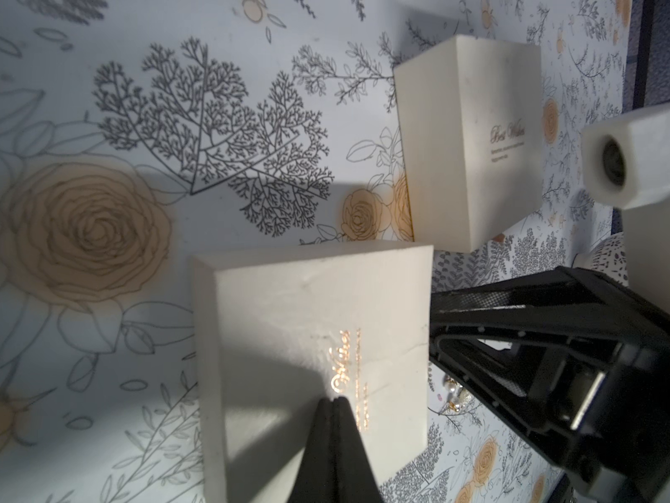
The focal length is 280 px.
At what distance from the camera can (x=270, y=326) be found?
0.265 feet

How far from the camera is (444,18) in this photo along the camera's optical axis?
170 mm

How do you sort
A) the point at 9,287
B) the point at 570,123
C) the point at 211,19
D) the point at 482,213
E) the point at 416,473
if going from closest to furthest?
the point at 9,287, the point at 211,19, the point at 482,213, the point at 416,473, the point at 570,123

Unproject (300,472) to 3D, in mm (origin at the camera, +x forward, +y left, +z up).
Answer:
(66, 8, -48)

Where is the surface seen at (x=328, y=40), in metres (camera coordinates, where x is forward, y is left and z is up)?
(0.124, 0.003, 0.087)

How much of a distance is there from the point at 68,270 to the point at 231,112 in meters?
0.070

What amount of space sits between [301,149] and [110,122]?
0.066m

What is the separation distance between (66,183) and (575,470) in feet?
0.671

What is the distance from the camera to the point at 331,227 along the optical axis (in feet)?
0.442

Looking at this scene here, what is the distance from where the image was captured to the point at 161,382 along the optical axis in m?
0.097

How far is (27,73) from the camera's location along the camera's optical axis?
0.237 feet

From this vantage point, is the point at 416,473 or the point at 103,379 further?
the point at 416,473

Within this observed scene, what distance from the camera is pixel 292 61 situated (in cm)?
11.5

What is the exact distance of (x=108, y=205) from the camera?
85 mm

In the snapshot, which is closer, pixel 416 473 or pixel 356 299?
pixel 356 299

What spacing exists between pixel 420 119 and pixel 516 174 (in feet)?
0.224

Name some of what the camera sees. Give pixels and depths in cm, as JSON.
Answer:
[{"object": "earrings", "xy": [453, 396], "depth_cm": 21.6}]

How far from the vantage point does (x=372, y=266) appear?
0.331ft
